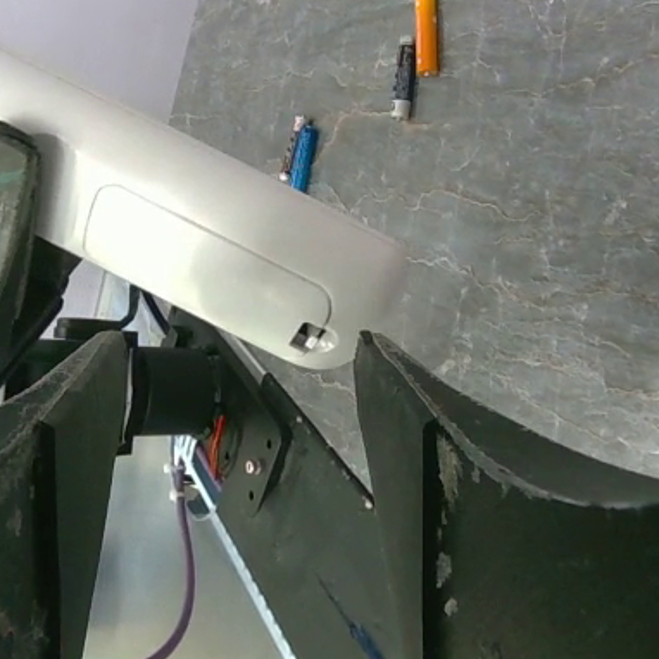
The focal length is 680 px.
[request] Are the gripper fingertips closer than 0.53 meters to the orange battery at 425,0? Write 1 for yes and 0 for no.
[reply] 1
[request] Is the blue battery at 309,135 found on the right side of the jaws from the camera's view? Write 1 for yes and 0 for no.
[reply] 1
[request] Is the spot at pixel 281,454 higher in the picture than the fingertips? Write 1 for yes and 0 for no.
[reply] 0.
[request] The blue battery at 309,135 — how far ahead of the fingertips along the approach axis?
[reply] ~0.248 meters.
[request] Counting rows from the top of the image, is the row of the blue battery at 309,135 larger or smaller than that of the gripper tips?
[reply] Smaller.
